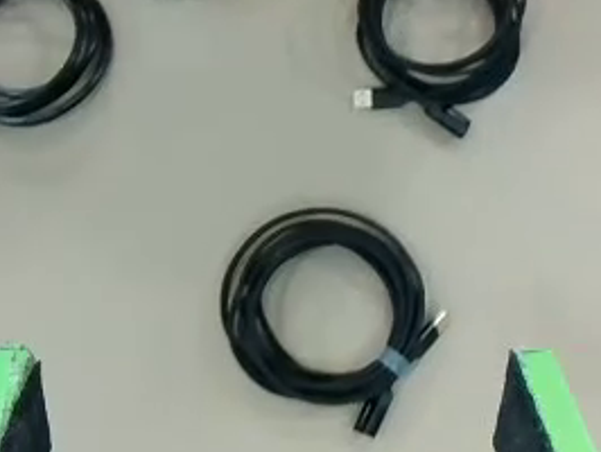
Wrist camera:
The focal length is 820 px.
1. Where along the depth axis is pixel <37, 129>, counting from the camera? Reply in plain English.
Roughly 55.8 cm.
2. Q: distance between pixel <37, 218> and pixel <579, 294>? Reply in plain English.
My estimate is 37.4 cm.
3. Would you say pixel <37, 218> lies more than 33 cm from where the camera is? Yes or no?
Yes
